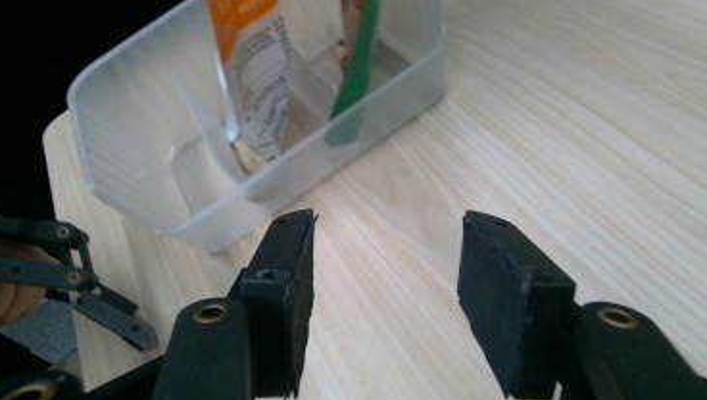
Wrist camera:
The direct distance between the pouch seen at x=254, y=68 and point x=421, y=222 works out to fourteen centimetres.
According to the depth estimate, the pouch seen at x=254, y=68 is twenty-six centimetres from the camera.
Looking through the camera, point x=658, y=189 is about twenty-three centimetres away.
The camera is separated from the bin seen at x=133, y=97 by thirty-two centimetres.
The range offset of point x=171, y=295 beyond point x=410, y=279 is five centimetres.
